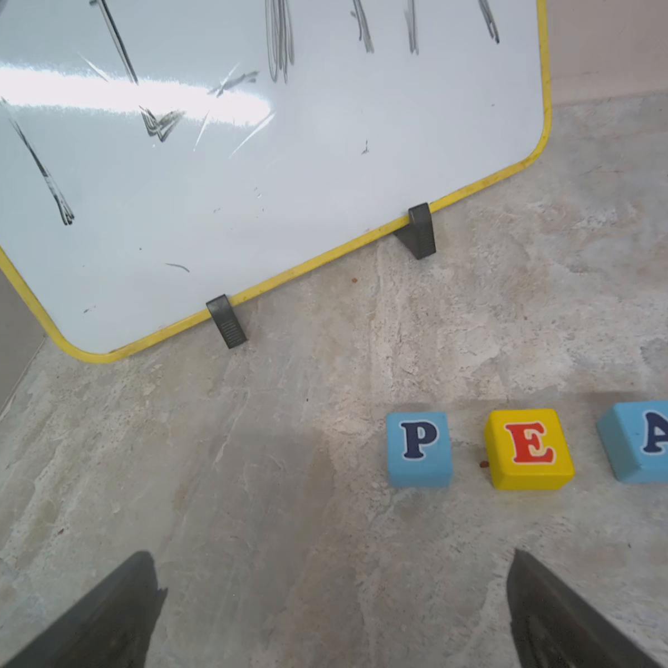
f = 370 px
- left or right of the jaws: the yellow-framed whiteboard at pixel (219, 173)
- Going by the photo, left.
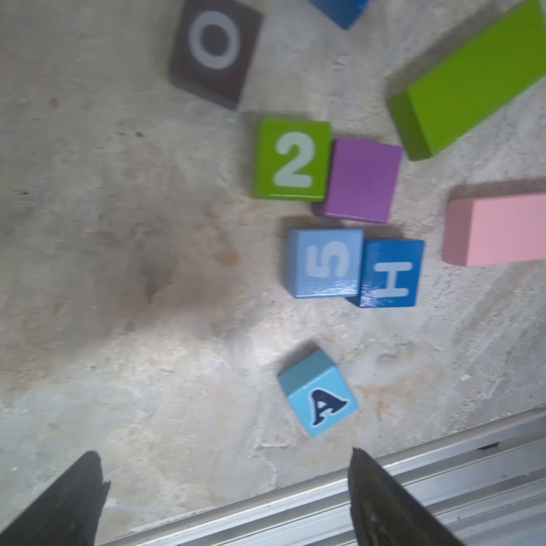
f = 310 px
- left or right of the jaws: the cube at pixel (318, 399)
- Going by the photo, right.
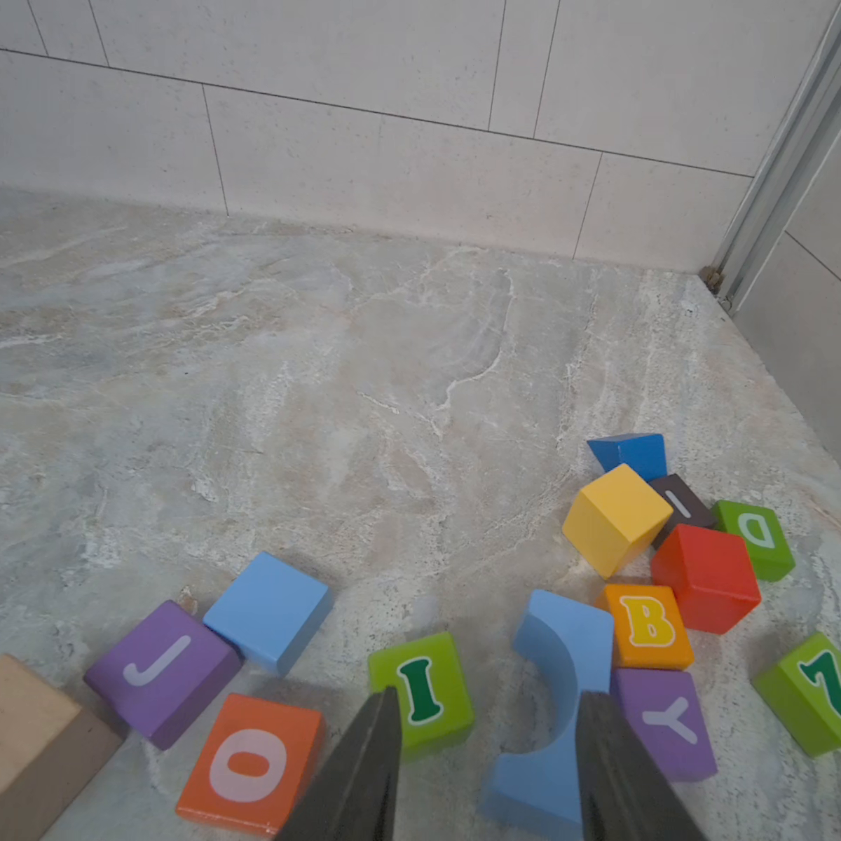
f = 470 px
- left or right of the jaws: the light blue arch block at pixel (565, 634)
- Going by the photo, right.
